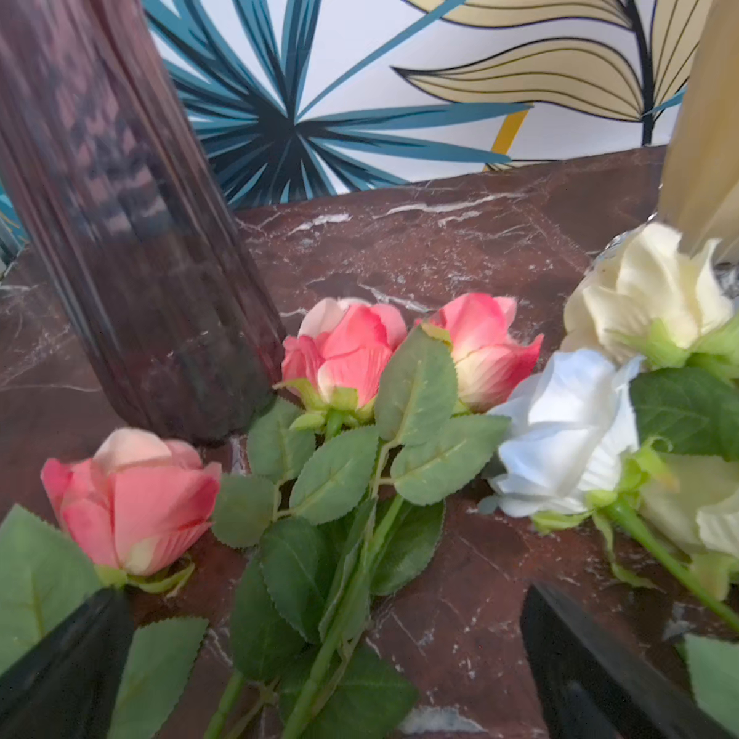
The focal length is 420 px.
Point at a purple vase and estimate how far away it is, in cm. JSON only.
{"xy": [130, 244], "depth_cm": 15.0}
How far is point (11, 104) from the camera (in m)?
0.12
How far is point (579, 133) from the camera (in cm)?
40.8
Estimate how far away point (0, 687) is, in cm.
6.5
